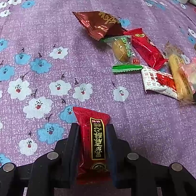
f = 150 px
Could you estimate how far the red snack packet located at (x=93, y=140) is from the camera? Use a full sentence.
Answer:
The distance from the camera to the red snack packet located at (x=93, y=140) comes out to 11.0 cm.
Could you estimate how far the spot at pixel (x=49, y=0) is from the camera? Use a full sentence.
Answer:
The distance from the camera to the spot at pixel (x=49, y=0) comes out to 19.5 cm.
Could you estimate how far the spot at pixel (x=19, y=16) is from the camera? Use a full sentence.
Answer:
The distance from the camera to the spot at pixel (x=19, y=16) comes out to 16.8 cm.
Could you estimate how far the spot at pixel (x=83, y=123) is from the camera? Use a full sentence.
Answer:
The distance from the camera to the spot at pixel (x=83, y=123) comes out to 11.9 cm.
Could you estimate how far the spot at pixel (x=21, y=24) is from the camera? Use a full sentence.
Answer:
The distance from the camera to the spot at pixel (x=21, y=24) comes out to 16.4 cm.
Could you estimate how far the spot at pixel (x=35, y=115) is from the camera? Use a full sentence.
Answer:
The distance from the camera to the spot at pixel (x=35, y=115) comes out to 12.4 cm.
How far does the camera sit from the spot at pixel (x=58, y=74)? Use a full sentence.
Answer:
Looking through the camera, the spot at pixel (x=58, y=74) is about 14.6 cm away.
Let me know the depth of the spot at pixel (x=49, y=47). Use a full sentence.
Answer:
The estimated depth of the spot at pixel (x=49, y=47) from the camera is 15.7 cm.
